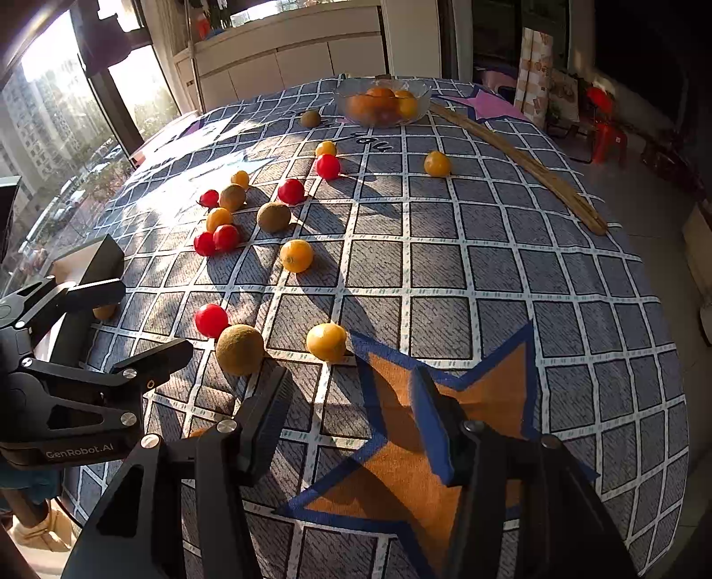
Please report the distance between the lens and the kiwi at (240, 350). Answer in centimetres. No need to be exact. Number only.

13

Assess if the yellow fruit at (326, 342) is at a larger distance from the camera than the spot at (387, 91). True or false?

False

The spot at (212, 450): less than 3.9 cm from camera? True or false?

False

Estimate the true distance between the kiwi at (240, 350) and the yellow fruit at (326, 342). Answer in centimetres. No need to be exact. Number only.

4

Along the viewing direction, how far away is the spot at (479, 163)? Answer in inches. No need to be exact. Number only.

9

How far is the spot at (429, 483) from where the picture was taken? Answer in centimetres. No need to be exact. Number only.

10

